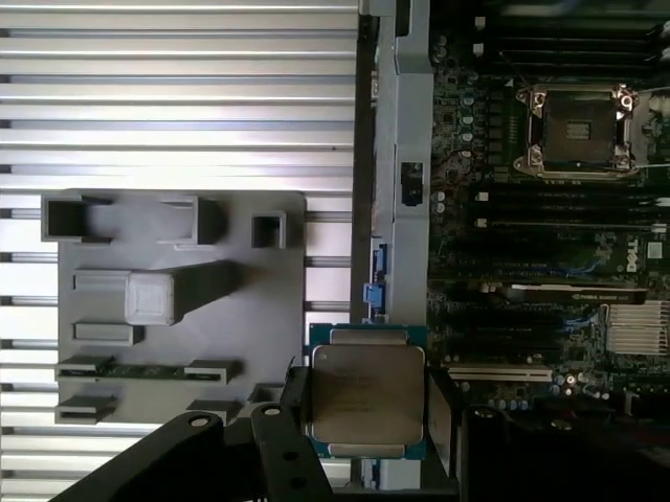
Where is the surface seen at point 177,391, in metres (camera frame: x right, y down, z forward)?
(-0.141, 0.120, 0.365)

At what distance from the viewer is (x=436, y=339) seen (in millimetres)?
341

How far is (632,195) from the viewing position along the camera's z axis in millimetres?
333

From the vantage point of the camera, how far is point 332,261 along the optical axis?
363mm

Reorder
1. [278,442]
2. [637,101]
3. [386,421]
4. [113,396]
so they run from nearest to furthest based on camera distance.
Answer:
[278,442] < [386,421] < [637,101] < [113,396]

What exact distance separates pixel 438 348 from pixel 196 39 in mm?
338

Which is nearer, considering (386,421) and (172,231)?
(386,421)

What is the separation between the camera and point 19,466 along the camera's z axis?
378mm

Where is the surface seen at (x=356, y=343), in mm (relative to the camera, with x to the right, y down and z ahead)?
(8, 33, 158)

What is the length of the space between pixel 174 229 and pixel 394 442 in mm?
277

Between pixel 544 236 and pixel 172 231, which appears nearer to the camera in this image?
pixel 544 236

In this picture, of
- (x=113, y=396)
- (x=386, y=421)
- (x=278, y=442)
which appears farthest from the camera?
(x=113, y=396)

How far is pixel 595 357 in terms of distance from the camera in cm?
34.1

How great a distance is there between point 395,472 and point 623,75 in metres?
0.35

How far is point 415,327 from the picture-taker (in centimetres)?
16.5

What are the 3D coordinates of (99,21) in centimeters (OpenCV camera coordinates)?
(-20.8, -20.7, 36.1)

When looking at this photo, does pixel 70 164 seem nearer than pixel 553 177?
No

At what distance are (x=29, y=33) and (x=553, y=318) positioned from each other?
51.6 cm

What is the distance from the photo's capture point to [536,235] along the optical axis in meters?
0.34

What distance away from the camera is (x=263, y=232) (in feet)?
1.12

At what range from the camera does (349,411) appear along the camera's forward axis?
0.515 feet

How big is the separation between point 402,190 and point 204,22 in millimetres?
283

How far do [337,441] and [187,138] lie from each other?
300mm
